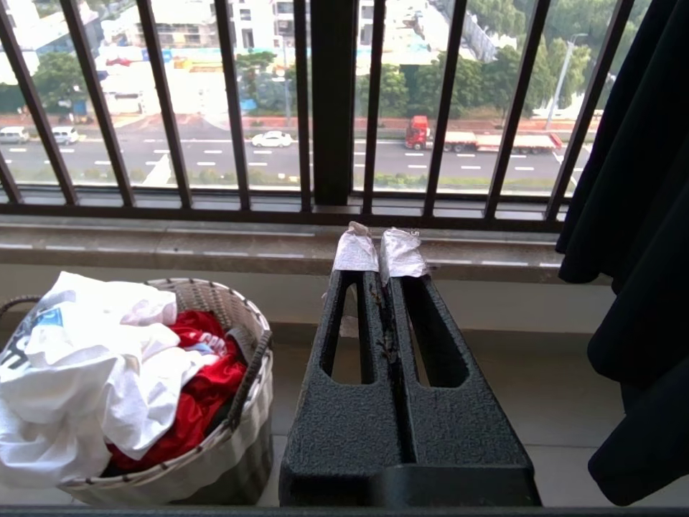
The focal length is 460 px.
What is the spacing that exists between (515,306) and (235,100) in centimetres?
70.9

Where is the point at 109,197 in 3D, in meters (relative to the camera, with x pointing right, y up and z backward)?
(-0.514, 0.132, -1.003)

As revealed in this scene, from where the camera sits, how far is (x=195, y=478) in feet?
1.894

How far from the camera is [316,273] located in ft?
3.154

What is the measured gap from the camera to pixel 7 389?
1.784 feet

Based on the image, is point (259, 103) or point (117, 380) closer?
point (117, 380)

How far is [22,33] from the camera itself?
0.793 meters

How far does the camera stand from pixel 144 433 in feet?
1.712

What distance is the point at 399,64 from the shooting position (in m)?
0.817

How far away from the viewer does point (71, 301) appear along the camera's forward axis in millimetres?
668

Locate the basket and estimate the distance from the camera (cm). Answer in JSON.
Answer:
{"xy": [220, 459], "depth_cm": 59.3}

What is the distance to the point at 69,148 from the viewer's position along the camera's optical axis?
37.10 inches

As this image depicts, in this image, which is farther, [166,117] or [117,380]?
[166,117]

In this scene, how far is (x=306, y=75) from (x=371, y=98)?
12.4 centimetres

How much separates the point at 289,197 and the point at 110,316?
0.464 m

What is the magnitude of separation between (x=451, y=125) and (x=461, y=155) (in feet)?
0.236

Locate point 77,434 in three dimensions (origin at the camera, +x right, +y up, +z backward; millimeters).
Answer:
(-311, -205, -529)
